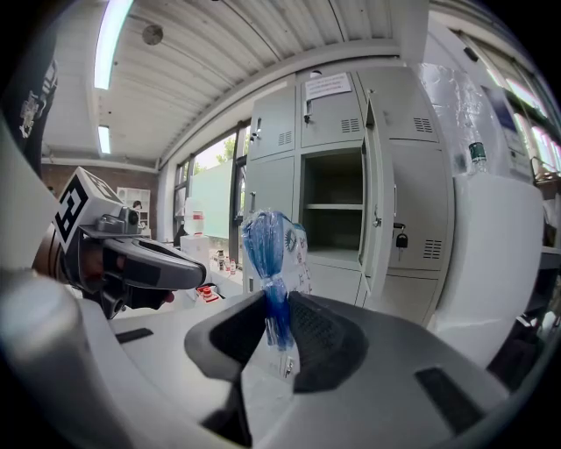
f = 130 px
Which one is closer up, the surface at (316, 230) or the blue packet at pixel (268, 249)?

The blue packet at pixel (268, 249)

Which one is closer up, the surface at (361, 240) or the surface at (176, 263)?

The surface at (176, 263)

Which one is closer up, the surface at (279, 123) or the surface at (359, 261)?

The surface at (359, 261)

